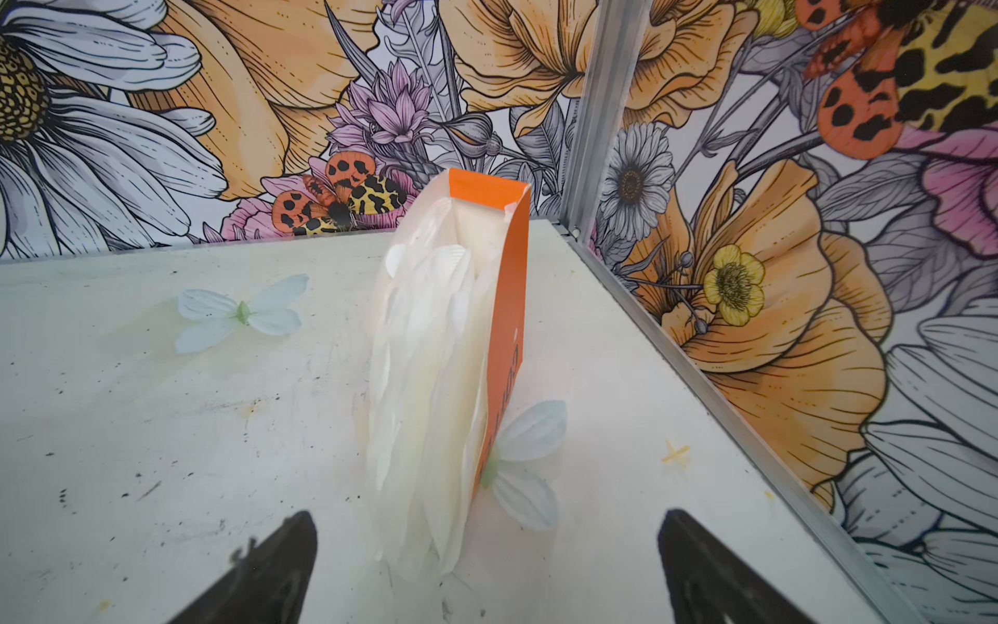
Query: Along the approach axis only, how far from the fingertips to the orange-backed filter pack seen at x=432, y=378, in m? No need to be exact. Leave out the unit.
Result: 0.06
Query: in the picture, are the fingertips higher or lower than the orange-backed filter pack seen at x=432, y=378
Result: lower
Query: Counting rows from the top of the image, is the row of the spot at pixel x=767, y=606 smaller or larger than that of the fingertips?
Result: larger
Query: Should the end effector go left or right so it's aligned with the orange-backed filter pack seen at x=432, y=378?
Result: left
